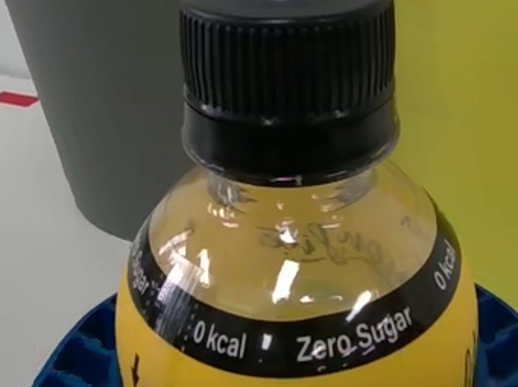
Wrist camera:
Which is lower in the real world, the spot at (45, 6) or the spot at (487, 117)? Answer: The spot at (487, 117) is lower.
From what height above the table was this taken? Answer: The camera is at 22.8 centimeters.
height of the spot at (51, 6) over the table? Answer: Its height is 14.6 centimeters.
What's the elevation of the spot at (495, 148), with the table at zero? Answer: It's 10.3 centimeters up.
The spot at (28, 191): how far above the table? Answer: It's 0.0 centimeters up.
